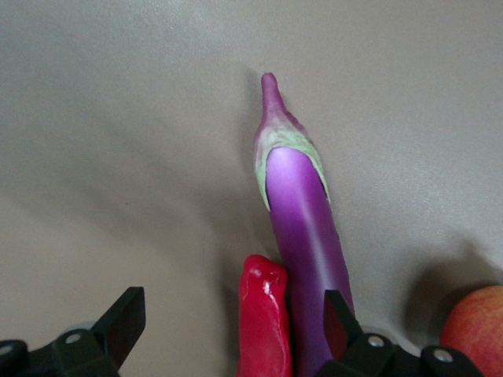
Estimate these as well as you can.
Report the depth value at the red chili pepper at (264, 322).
16.6 cm.
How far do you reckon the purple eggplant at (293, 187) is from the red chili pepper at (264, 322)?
7.6 cm.
